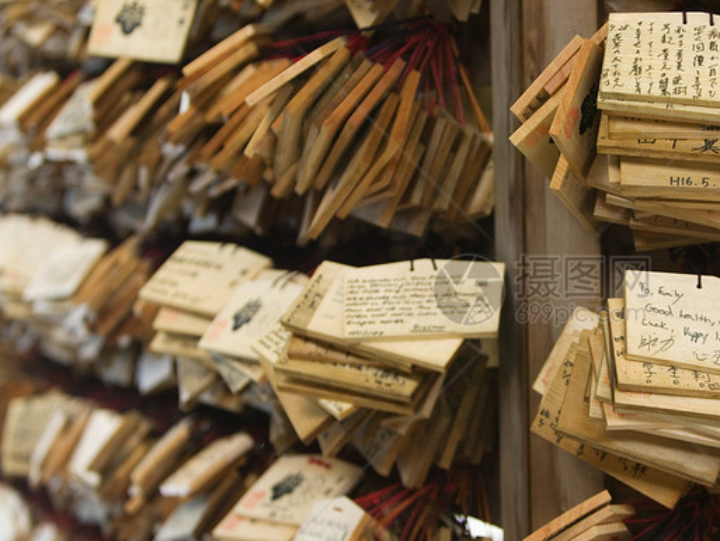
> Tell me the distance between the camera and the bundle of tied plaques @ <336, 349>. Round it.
1.08 m
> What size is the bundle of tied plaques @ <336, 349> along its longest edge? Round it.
0.30 m
